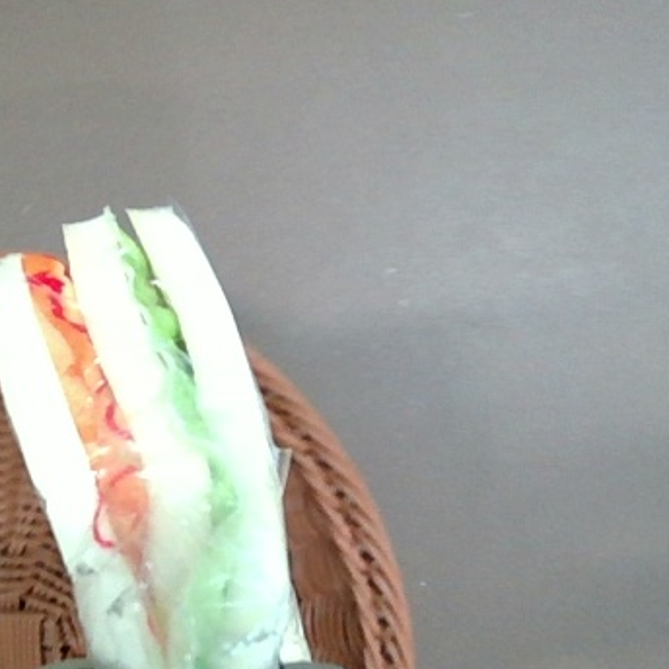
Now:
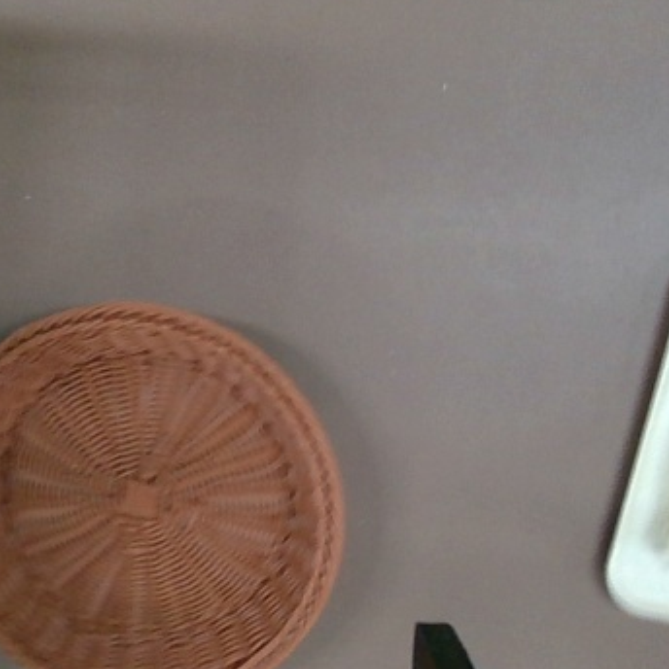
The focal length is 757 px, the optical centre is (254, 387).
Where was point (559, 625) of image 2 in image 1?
out of view
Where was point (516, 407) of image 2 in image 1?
[621, 310]
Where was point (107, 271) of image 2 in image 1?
out of view
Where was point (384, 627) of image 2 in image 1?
out of view
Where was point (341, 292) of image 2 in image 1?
[277, 193]
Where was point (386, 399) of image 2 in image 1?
[401, 354]
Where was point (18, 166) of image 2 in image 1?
out of view
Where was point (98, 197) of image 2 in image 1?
out of view
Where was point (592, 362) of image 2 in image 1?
out of view
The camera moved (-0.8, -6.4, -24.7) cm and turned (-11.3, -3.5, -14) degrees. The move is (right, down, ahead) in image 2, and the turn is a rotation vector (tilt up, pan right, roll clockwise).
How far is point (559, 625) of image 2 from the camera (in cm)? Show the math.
In image 1: out of view, so can't triangulate
Depth by eye ≈ 56.0 cm
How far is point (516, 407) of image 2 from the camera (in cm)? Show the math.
In image 1: (621, 310)
Lens distortion: small
Without the rotation = (621, 310) rotated by (11.3, 3.5, 14) degrees = (719, 255)
Disparity in x = 719 − 516 = 203 px
Pixels from centre = 719 − 254 = 465 px
Depth = (focal length × move right − pixels from centre × move ahead) ÷ disparity = (757 × (-0.8) − 465 × (-24.7)) ÷ 203 = (-605.6 − (-11485.5)) ÷ 203 = 10879.9 ÷ 203 = 53.6 cm
